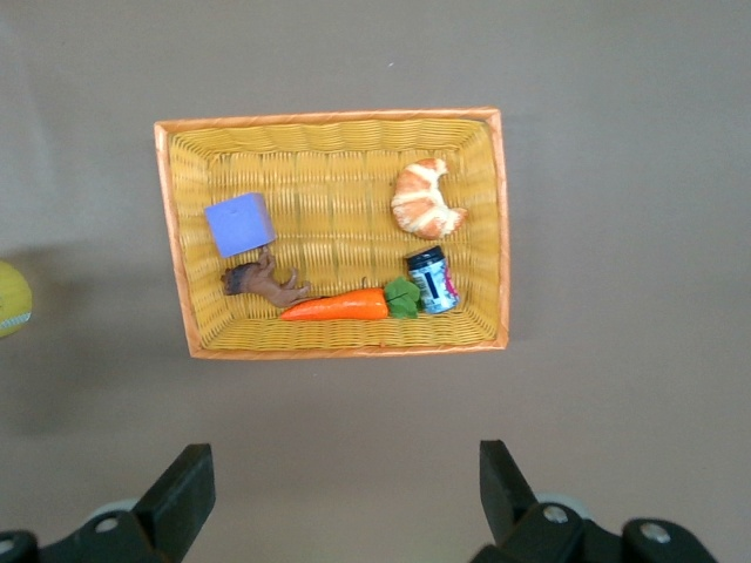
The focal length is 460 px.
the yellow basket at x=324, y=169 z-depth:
23 in.
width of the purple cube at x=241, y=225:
3 in.
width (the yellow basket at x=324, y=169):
15 in.
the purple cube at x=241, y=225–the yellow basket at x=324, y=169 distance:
5 in.
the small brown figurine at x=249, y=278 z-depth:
22 in.
